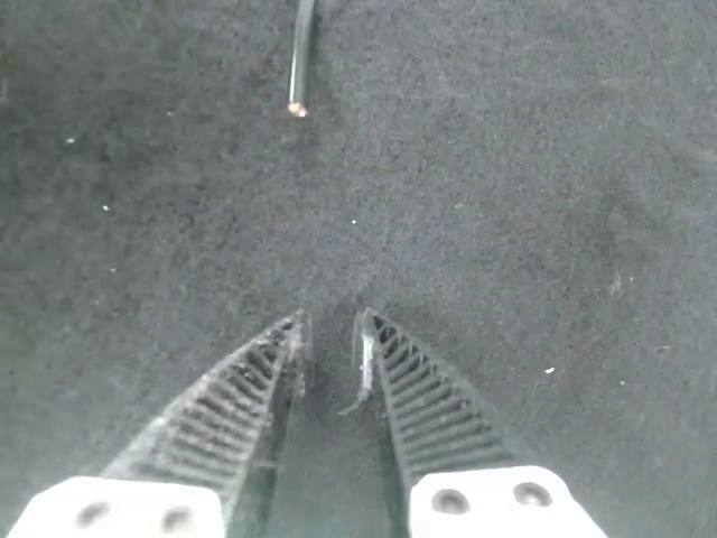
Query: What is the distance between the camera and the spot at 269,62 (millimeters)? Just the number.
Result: 136
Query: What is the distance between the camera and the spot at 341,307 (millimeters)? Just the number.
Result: 138
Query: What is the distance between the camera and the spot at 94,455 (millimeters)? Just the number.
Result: 127
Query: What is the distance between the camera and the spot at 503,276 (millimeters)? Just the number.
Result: 147
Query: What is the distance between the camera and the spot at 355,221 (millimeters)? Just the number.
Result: 139
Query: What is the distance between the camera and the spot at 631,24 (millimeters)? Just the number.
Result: 156
